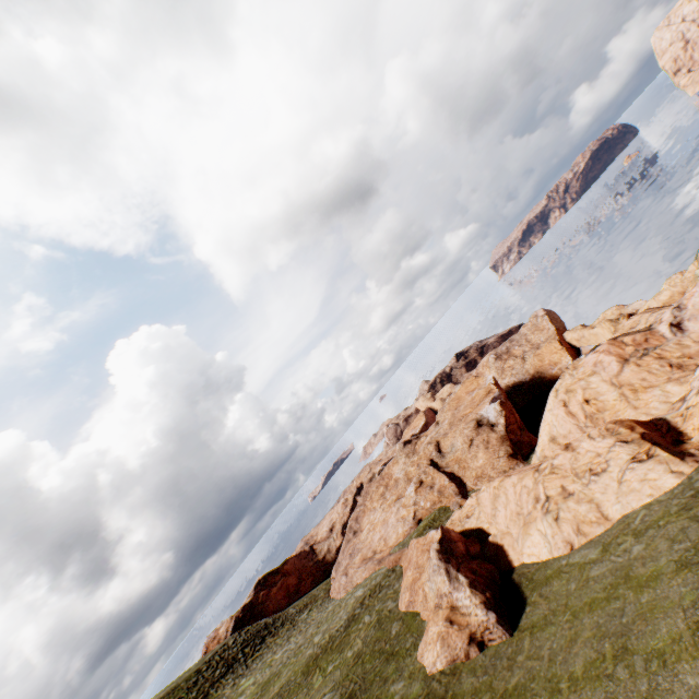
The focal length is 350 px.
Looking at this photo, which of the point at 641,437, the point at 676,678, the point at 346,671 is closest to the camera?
the point at 676,678

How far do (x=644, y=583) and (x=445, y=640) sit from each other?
9886mm

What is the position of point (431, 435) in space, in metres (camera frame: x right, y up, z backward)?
(13.82, -14.37, -58.59)

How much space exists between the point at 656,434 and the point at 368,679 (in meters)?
20.0

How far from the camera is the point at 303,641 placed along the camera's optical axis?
33875 mm

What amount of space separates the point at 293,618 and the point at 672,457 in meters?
45.7

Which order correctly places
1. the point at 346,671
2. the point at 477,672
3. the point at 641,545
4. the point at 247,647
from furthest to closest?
the point at 247,647, the point at 346,671, the point at 477,672, the point at 641,545

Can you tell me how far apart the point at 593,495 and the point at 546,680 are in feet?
31.2

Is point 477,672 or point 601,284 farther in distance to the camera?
point 601,284

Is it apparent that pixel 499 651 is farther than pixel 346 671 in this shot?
No

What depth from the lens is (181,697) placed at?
124ft

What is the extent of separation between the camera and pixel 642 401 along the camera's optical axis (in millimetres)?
21891

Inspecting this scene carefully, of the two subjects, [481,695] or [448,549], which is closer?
[481,695]

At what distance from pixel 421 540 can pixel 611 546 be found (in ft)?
56.2

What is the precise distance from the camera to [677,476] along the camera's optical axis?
15109 millimetres

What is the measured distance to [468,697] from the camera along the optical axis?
1376 centimetres

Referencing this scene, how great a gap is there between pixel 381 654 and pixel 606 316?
55.2m

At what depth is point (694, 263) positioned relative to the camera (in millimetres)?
44344

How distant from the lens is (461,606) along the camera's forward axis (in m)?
18.1

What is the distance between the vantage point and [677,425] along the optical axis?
17.5 meters

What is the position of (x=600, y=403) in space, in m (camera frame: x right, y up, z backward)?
(17.27, -3.72, -24.08)

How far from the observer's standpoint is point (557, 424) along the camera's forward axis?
2616 cm

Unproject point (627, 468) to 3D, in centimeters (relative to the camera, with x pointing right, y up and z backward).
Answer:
(1350, -575, -1697)
